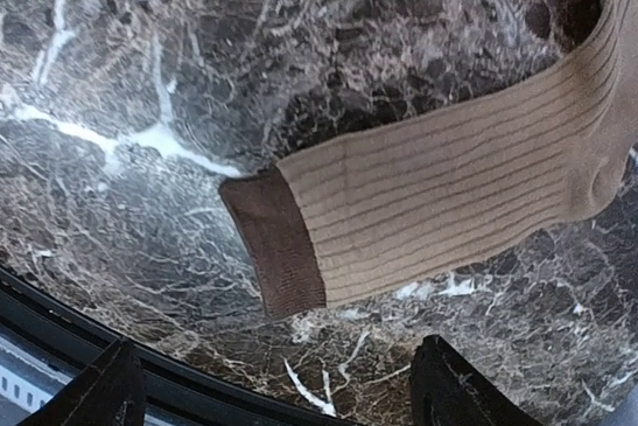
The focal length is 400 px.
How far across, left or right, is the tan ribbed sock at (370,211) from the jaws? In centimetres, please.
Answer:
Right: 4.0cm.
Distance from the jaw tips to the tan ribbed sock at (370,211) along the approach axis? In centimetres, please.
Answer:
Approx. 8.3cm.
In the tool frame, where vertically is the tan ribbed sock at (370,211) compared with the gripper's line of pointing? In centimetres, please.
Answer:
Up: 0.1cm.
